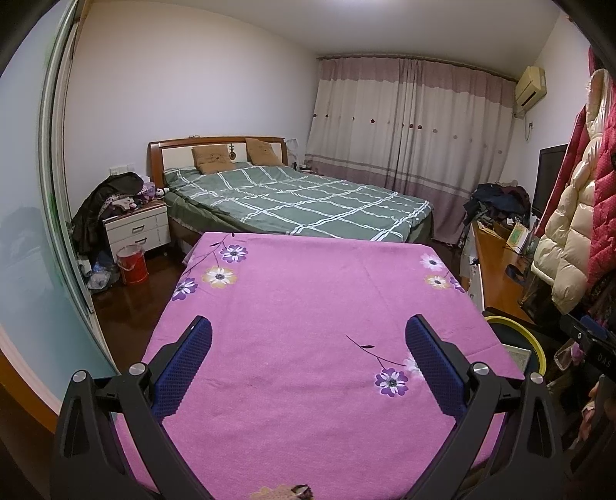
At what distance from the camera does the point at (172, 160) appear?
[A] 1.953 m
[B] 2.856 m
[A]
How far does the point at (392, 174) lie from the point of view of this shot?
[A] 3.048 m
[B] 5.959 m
[A]
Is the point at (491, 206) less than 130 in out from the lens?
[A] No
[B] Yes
[B]
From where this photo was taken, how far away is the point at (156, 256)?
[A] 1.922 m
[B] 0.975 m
[A]
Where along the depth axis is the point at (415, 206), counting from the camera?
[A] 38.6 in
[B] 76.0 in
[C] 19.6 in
[B]
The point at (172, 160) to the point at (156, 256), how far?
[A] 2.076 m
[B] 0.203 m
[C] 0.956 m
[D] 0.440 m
[C]
